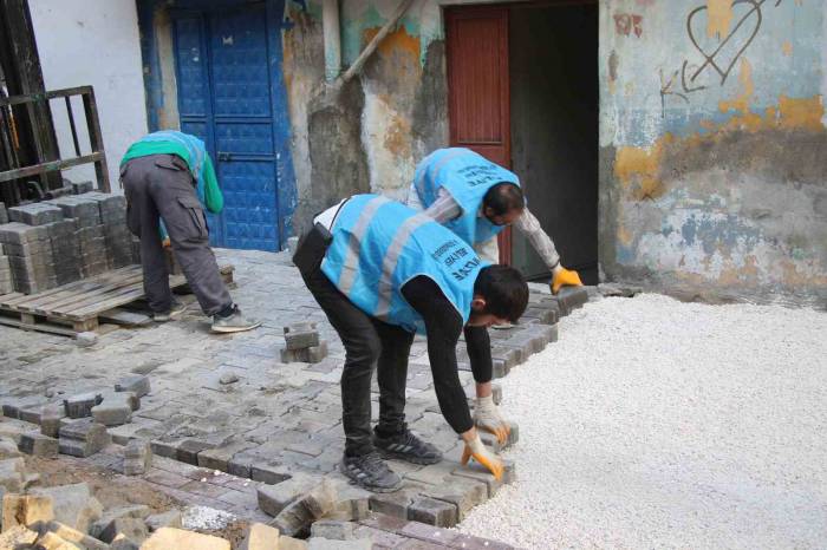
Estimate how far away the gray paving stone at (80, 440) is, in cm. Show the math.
Endpoints: (57, 437), (109, 437)
Physical size ≈ 28.1 cm
Size in the image = 109 - 57 = 52 px
Focal length ≈ 940 px
Distance from the camera = focal length × physical size / size in the image = 940 × 28.1 / 52 = 508.0 cm
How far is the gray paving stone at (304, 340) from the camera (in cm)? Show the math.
Endpoints: (284, 340), (319, 337)
Physical size ≈ 24.0 cm
Size in the image = √((319 - 284)² + (340 - 337)²) = 35 px
Distance from the camera = focal length × physical size / size in the image = 940 × 24.0 / 35 = 644.6 cm
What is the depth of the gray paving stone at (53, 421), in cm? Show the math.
Endpoints: (56, 405), (45, 435)
Physical size ≈ 17.9 cm
Size in the image = √((56 - 45)² + (435 - 405)²) = 32 px
Distance from the camera = focal length × physical size / size in the image = 940 × 17.9 / 32 = 525.8 cm
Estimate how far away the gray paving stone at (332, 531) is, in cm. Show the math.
Endpoints: (310, 528), (353, 531)
Physical size ≈ 17.8 cm
Size in the image = √((353 - 310)² + (531 - 528)²) = 43 px
Distance from the camera = focal length × physical size / size in the image = 940 × 17.8 / 43 = 389.1 cm
